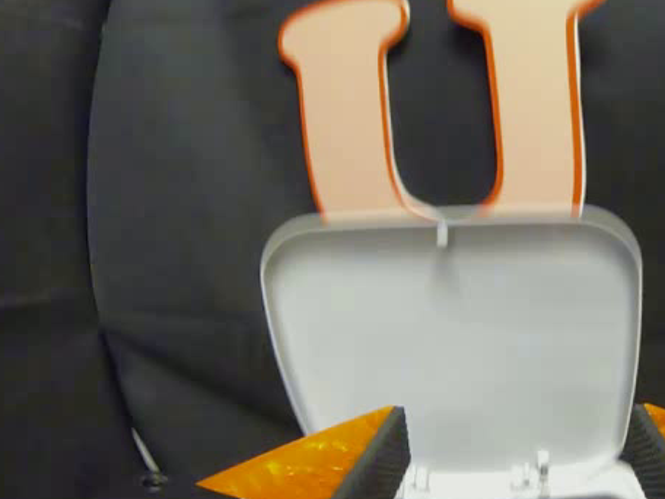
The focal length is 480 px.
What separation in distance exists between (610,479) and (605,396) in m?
0.076

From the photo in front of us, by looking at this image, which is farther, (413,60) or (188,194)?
(188,194)

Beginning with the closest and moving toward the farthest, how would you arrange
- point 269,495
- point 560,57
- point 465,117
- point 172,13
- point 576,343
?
point 269,495
point 576,343
point 560,57
point 465,117
point 172,13

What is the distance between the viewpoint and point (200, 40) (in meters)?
0.521

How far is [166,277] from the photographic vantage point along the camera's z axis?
1.836 ft

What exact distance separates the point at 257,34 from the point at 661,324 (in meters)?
0.547

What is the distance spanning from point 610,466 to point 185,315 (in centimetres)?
48.2

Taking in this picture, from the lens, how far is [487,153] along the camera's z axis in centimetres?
38.2

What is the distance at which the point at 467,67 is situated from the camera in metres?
0.375

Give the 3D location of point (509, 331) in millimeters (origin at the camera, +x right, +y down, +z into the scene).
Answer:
(91, 52, 233)

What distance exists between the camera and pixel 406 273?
23.9 cm

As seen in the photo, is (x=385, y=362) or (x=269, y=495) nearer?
(x=269, y=495)

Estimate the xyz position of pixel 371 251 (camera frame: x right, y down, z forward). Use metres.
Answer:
(0.020, 0.001, 0.240)

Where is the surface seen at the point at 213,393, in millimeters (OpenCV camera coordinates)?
(-171, 211, 584)

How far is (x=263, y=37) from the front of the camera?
0.487 m

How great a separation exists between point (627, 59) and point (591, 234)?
0.217 metres

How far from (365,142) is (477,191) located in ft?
0.405

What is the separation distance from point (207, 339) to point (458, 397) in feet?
1.257

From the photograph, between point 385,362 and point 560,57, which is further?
point 560,57

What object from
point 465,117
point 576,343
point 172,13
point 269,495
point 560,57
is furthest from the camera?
point 172,13

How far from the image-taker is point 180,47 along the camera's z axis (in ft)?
1.729

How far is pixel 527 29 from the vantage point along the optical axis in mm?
322

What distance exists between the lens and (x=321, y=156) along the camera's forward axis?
0.469 meters
